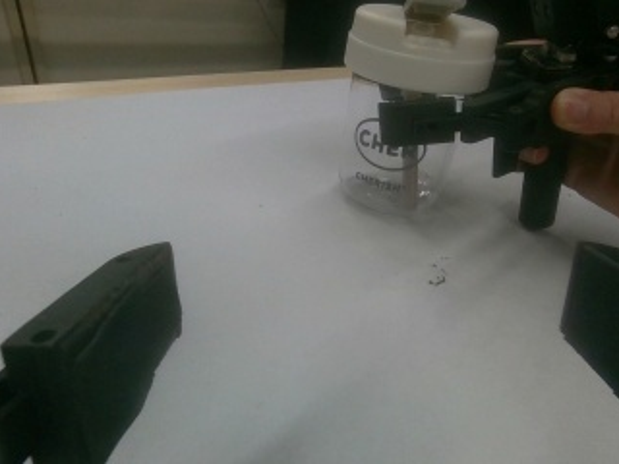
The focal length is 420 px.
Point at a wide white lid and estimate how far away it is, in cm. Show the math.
Pixel: (442, 62)
Edge pixels: (349, 40), (493, 61)
Apparent size = sqrt((493 - 349)^2 + (61 - 40)^2) = 146 px
True size ≈ 7.7 cm
Depth = focal length * true size / apparent size = 420 * 7.7 / 146 = 22.2 cm
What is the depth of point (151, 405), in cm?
14.6
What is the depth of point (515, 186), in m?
0.351
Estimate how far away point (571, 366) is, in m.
0.196
